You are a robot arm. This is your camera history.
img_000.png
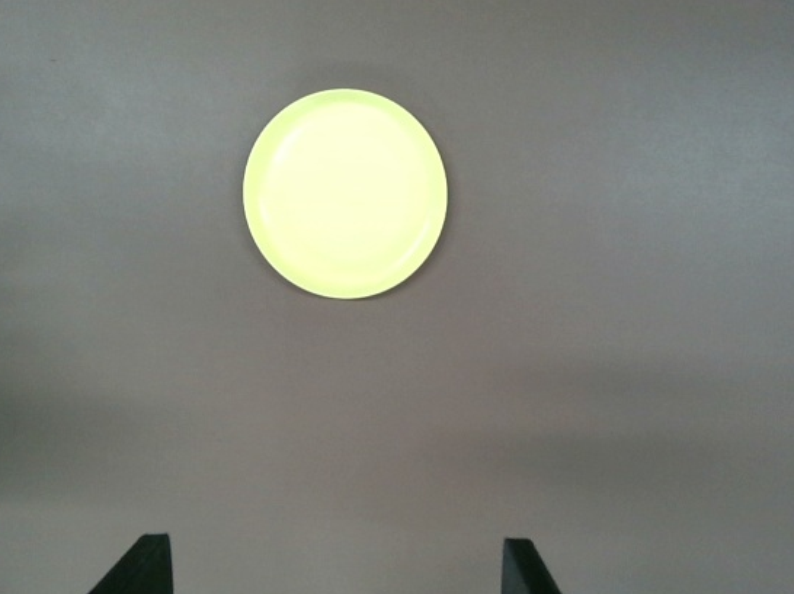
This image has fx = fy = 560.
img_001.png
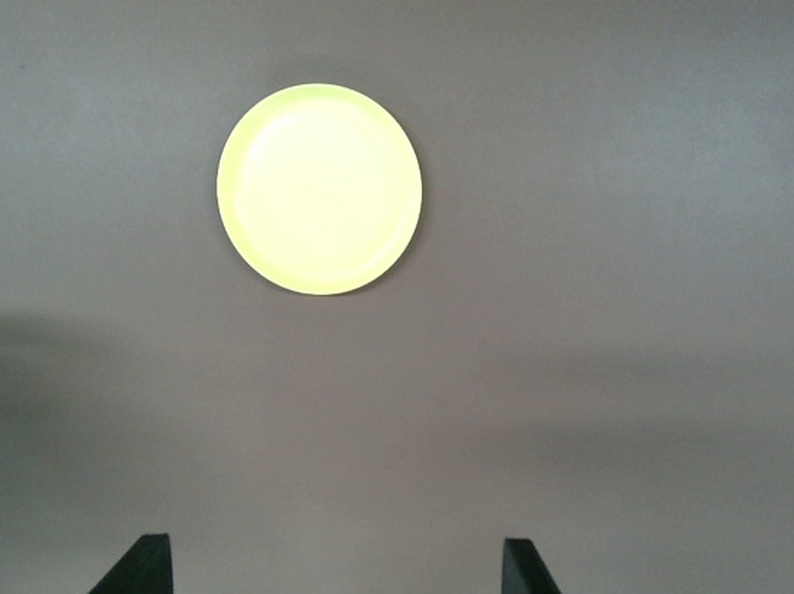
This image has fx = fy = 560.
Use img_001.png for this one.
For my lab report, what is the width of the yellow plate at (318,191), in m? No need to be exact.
It measures about 0.19 metres.
